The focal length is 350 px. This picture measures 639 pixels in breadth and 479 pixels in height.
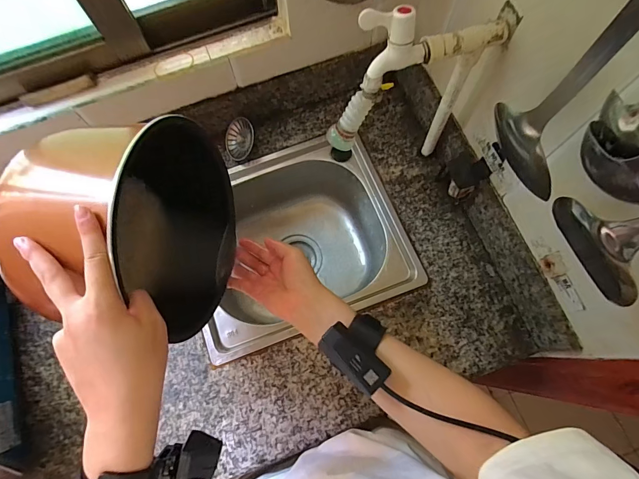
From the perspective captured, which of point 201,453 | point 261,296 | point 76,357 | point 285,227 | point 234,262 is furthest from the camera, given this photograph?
point 285,227

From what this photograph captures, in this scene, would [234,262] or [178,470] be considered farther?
[234,262]

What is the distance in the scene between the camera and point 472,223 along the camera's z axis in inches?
24.08

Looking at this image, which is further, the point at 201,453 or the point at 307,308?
the point at 307,308

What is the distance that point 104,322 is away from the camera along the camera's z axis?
0.795 feet

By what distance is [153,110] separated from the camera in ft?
1.882

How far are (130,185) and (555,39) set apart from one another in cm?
51.9

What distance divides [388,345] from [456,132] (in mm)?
381

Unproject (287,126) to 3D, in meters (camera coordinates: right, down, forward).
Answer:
(-0.063, -0.217, 0.682)

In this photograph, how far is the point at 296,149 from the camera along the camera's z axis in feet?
2.221

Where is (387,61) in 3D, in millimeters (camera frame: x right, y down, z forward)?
(77, -202, 407)

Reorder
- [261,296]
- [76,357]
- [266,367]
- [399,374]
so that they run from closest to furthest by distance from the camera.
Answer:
1. [76,357]
2. [399,374]
3. [261,296]
4. [266,367]

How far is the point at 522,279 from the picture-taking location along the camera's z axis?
531 mm

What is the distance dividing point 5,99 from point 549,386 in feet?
3.182

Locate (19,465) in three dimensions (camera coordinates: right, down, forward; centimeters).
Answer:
(-55.1, 41.4, 62.0)

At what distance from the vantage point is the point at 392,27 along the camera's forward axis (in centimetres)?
38.2

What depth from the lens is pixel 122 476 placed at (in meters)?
0.234

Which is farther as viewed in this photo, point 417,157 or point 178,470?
point 417,157

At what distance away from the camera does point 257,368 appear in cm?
55.1

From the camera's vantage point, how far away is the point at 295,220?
80.9 cm

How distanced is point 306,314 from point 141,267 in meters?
0.238

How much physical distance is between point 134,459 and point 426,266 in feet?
1.598

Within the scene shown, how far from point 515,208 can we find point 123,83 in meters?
0.624
